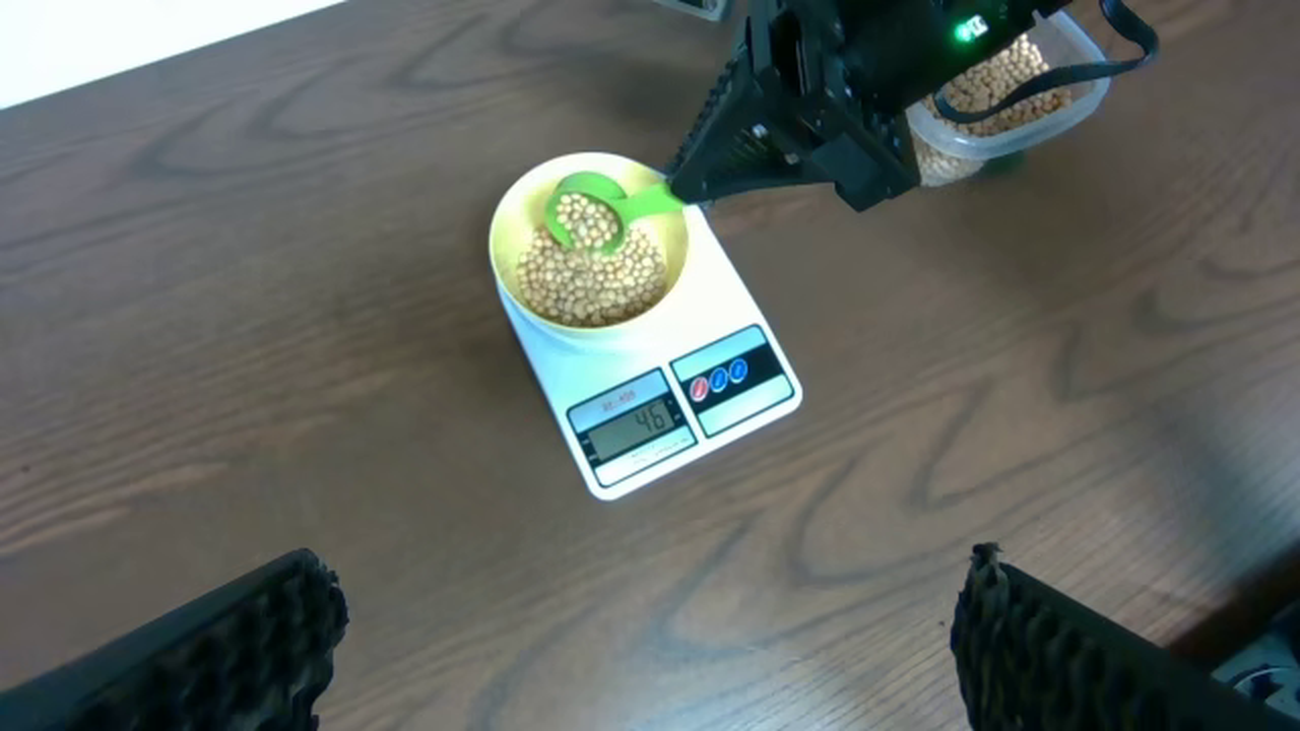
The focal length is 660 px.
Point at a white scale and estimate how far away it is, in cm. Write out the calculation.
Position in the image: (657, 396)
Edges: (550, 401), (753, 299)
Span in pixels = √((753 − 550)² + (401 − 299)²) = 227 px
Actual span ≈ 15.1 cm
Distance from the camera = focal length × actual span / span in pixels = 660 × 15.1 / 227 = 43.9 cm
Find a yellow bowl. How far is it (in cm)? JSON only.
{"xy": [516, 220], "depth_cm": 40.6}
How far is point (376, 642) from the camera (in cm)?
38.0
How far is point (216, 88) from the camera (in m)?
0.513
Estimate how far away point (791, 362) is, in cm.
45.5
